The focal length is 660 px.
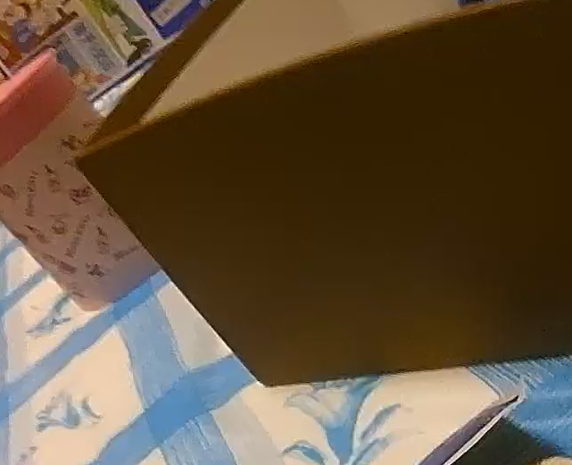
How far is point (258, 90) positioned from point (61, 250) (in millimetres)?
239

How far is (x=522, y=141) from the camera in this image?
0.490 feet

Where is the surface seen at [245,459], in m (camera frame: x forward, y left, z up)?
(0.232, 0.015, -0.082)

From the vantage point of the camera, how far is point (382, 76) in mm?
150

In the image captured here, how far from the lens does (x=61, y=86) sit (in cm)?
34.7

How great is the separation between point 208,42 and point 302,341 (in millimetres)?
135

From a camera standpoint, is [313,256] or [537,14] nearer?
[537,14]

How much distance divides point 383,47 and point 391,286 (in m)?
0.078

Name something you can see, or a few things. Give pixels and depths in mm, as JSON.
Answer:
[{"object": "dark open box", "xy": [520, 171], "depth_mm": 155}]

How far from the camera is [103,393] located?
12.29 inches

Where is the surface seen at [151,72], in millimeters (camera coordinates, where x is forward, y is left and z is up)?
(242, 50, 61)

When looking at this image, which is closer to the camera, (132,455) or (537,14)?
(537,14)

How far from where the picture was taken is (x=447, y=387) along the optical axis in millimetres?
211

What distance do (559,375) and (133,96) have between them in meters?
0.171

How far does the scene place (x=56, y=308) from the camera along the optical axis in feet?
1.368

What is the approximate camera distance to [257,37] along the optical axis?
1.018 ft

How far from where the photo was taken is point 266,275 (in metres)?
0.210

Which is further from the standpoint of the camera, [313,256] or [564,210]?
[313,256]
